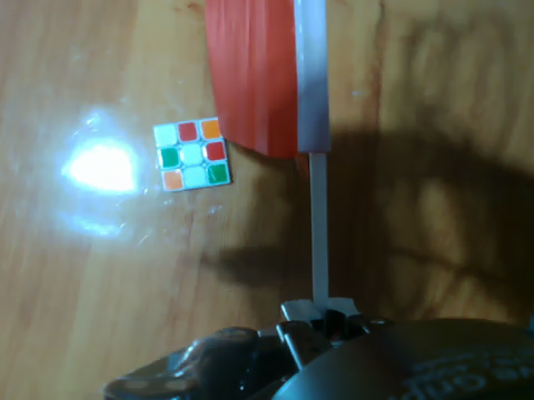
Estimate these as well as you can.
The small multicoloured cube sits 0.407m from the camera.
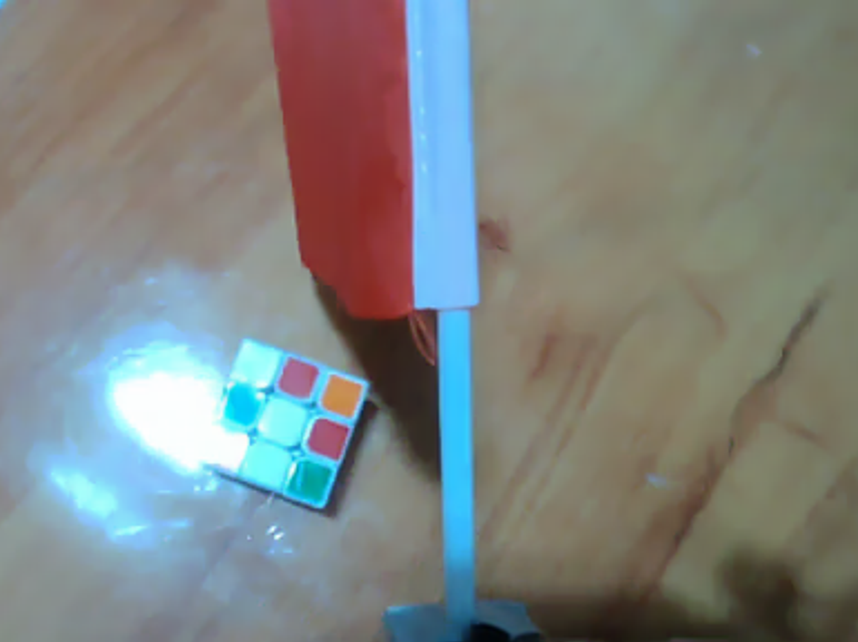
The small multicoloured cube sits 0.417m from the camera.
